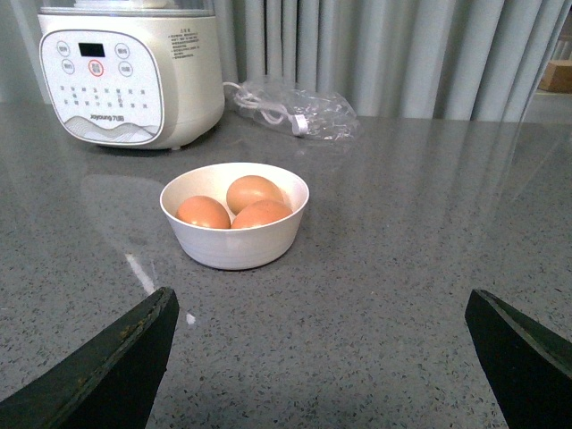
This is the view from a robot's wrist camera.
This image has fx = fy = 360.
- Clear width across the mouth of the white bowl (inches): 4.4
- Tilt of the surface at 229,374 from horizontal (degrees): 0
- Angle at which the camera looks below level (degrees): 30
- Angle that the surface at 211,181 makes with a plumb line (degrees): 25
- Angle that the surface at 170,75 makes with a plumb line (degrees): 4
